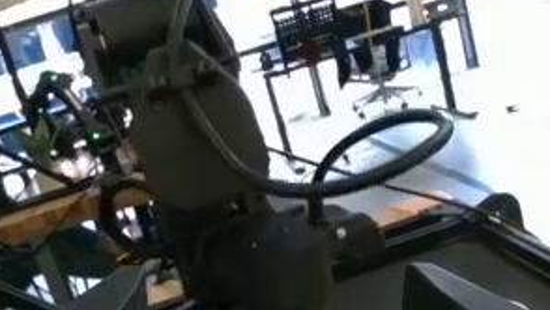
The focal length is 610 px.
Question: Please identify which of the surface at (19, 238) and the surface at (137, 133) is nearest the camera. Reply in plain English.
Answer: The surface at (137, 133) is closest.

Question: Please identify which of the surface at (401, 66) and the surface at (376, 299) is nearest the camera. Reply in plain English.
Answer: The surface at (376, 299) is closest.

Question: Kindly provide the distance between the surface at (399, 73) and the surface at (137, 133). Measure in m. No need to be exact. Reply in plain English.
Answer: The distance is about 4.0 m.

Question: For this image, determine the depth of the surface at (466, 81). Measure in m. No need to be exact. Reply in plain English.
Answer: About 4.2 m.

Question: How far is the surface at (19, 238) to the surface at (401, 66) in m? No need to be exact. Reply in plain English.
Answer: About 2.8 m apart.

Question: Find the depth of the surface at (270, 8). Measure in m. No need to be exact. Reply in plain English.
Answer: The camera is 4.0 m from the surface at (270, 8).

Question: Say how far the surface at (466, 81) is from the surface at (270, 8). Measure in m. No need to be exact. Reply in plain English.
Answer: Roughly 1.4 m.

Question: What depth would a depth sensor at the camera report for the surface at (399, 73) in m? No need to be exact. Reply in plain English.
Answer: That's 4.1 m.

